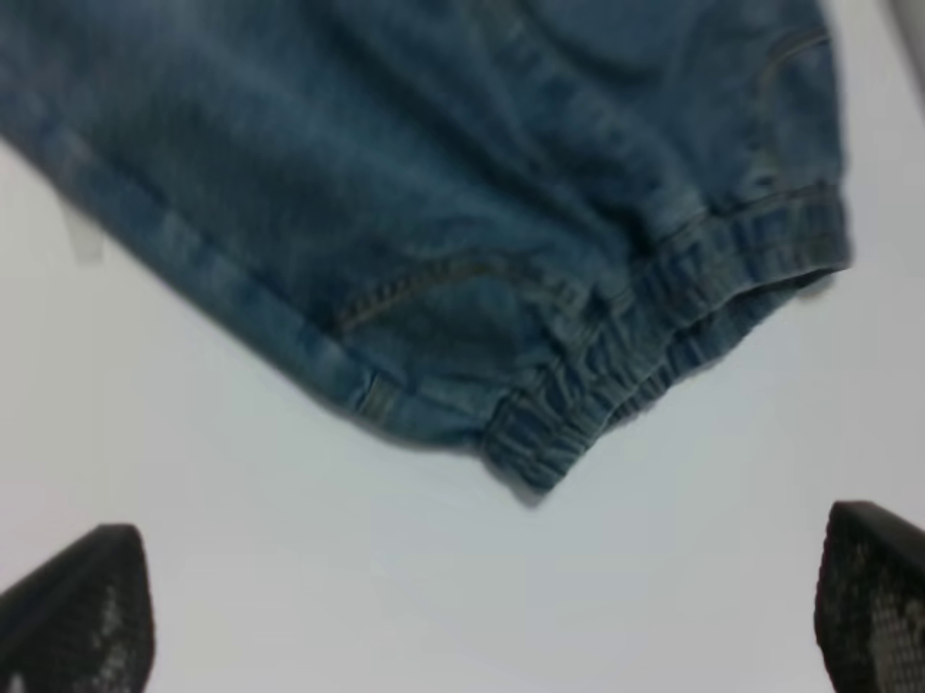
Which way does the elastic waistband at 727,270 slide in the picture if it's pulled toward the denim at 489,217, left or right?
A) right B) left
B) left
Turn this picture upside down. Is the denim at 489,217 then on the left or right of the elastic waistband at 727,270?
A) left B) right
B) right
